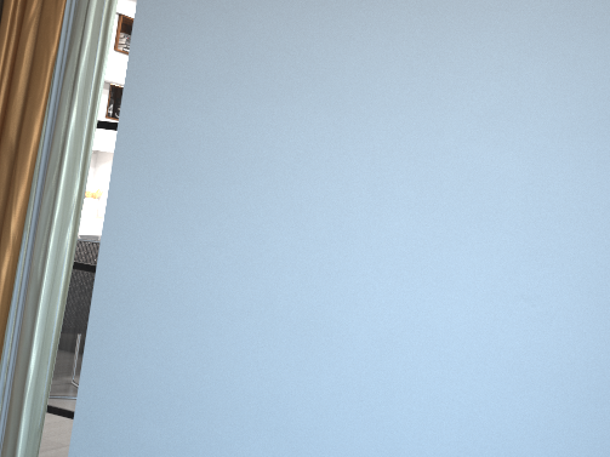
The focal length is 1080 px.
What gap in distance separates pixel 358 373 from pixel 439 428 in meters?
0.29

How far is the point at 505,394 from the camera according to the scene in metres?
3.00

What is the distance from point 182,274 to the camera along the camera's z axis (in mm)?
3452

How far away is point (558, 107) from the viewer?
2968 mm

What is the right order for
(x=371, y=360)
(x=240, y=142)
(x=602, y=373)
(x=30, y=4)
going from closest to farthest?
(x=602, y=373) < (x=371, y=360) < (x=240, y=142) < (x=30, y=4)

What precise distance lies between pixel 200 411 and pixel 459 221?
102 cm

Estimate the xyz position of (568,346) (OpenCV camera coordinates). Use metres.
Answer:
(0.72, 0.32, 2.93)

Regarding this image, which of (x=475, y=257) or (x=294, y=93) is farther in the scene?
(x=294, y=93)

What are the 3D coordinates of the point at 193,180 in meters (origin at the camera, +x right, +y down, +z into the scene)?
(-0.36, -0.16, 3.45)

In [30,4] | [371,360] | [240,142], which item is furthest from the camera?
[30,4]

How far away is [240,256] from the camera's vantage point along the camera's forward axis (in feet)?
11.0

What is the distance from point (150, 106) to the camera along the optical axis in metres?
3.53

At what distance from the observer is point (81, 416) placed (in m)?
3.59

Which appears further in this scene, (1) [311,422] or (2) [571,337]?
(1) [311,422]

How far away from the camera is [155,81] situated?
3.52 metres

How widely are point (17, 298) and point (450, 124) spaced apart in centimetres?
159

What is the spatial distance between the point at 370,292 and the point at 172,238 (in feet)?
2.30

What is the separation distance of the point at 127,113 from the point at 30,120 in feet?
1.05

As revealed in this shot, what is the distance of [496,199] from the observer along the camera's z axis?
303cm

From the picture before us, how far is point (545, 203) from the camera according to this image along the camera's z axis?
298 cm

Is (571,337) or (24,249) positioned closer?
(571,337)

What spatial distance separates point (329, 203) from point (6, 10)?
4.34ft

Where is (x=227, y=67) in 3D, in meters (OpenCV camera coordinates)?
(-0.25, -0.51, 3.41)
